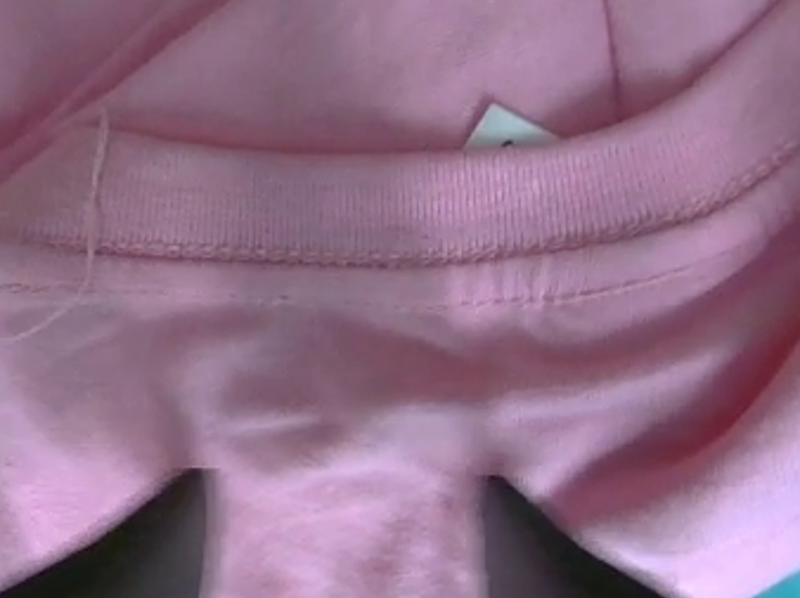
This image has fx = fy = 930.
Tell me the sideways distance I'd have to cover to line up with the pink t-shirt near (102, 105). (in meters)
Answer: Estimate: 0.031 m left.
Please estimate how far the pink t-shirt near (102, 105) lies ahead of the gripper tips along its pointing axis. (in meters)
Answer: 0.024 m forward.
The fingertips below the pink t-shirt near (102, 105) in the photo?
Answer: Yes.
